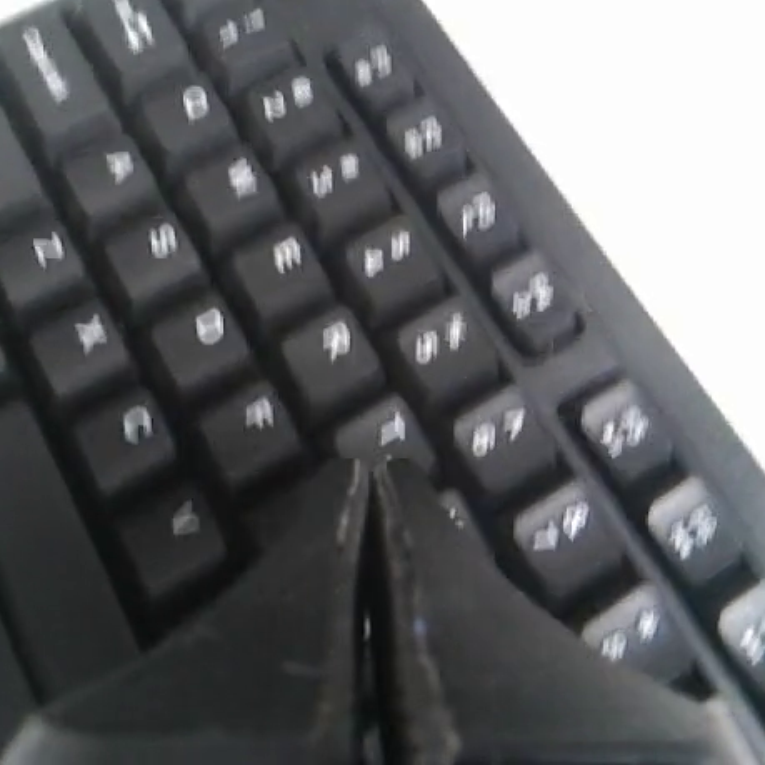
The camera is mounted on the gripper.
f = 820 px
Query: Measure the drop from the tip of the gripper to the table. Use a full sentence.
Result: The fingertips are 3.7 centimetres off the table.
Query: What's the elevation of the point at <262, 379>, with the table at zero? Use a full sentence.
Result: Relative to the table, the height of the point at <262, 379> is 1.8 centimetres.
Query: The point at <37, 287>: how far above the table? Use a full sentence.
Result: Relative to the table, the height of the point at <37, 287> is 1.9 centimetres.
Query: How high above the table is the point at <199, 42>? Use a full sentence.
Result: Relative to the table, the height of the point at <199, 42> is 2.0 centimetres.
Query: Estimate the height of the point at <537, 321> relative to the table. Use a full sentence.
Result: The point at <537, 321> is 2.1 centimetres above the table.
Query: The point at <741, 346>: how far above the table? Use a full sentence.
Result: The point at <741, 346> is 0.0 centimetres above the table.
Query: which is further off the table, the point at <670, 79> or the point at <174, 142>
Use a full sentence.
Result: The one that's higher is the point at <174, 142>.
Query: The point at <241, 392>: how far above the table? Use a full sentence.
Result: The point at <241, 392> is 1.9 centimetres above the table.
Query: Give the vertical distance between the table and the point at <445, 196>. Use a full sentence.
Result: Relative to the table, the height of the point at <445, 196> is 2.2 centimetres.
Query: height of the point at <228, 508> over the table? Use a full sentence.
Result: The point at <228, 508> is 1.8 centimetres above the table.
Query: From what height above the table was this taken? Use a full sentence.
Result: The camera is 16.1 centimetres above the table.
